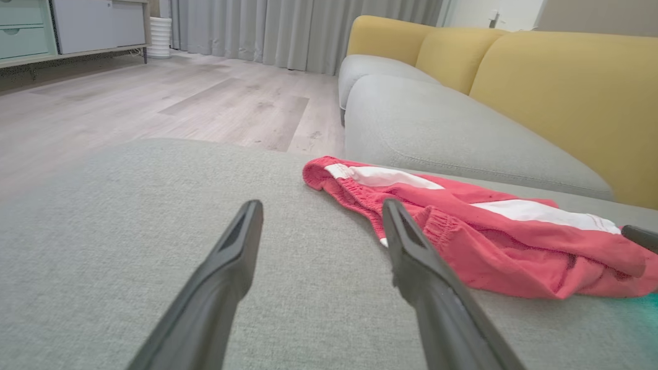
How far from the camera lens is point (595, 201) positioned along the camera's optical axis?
47.7cm

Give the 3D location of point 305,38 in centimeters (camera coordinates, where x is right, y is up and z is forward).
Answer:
(-26.1, 162.8, 332.7)

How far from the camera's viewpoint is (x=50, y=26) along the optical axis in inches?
61.01

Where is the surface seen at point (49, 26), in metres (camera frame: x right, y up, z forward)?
(-1.531, 0.870, 1.543)

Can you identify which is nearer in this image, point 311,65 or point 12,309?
point 12,309

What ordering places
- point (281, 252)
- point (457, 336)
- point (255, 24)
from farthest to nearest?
1. point (255, 24)
2. point (281, 252)
3. point (457, 336)

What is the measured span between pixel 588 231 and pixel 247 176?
340 mm

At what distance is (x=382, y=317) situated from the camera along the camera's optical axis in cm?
20.0

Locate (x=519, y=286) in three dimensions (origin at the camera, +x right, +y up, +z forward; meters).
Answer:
(0.138, -0.074, 0.220)

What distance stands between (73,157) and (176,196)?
1.064 meters

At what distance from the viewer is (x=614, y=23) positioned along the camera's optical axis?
1142 mm

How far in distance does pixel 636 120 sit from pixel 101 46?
2.681 metres

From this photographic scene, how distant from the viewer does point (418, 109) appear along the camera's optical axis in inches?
34.46

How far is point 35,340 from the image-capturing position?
0.148m

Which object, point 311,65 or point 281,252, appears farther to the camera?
point 311,65

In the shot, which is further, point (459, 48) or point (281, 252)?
point (459, 48)

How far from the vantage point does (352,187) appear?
0.303m

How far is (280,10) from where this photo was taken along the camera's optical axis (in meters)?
3.218

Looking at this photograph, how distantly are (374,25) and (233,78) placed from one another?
4.167 feet

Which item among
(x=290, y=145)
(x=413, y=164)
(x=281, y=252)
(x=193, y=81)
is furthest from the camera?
(x=193, y=81)

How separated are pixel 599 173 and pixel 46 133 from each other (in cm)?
186.4

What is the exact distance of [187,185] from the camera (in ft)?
1.005
